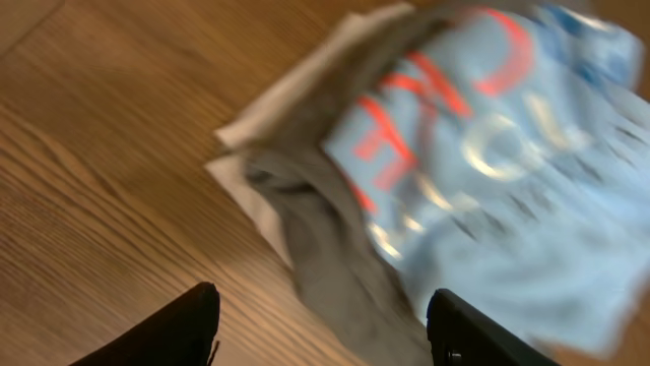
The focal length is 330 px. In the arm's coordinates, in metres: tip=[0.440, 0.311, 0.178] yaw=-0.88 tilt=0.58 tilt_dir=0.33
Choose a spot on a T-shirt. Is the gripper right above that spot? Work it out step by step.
T-shirt: at (488, 173)
Spot straight below the gripper: (276, 243)
Error right in the image ~ 0.115 m
Error up in the image ~ 0.048 m
Image right, in the arm's axes = (cos(yaw), sin(yaw)) = (cos(-0.88), sin(-0.88)) = (0.637, -0.771)
Image up, in the arm's axes = (-sin(yaw), cos(yaw)) = (0.771, 0.637)
Move = error right * image right + error up * image up = 0.115 * (0.637, -0.771) + 0.048 * (0.771, 0.637) = (0.110, -0.058) m
New position = tip + move = (0.440, 0.311) + (0.110, -0.058) = (0.550, 0.253) m
Distance to move = sqrt(0.110**2 + (-0.058)**2) = 0.124 m
Lined up (within 0.02 m)? 0.124 >= 0.02, so no
